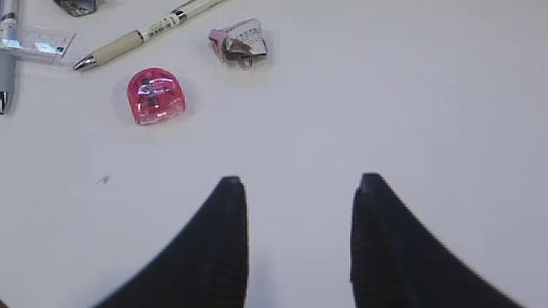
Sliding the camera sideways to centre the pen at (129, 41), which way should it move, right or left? left
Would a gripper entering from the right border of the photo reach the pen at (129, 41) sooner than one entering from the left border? no
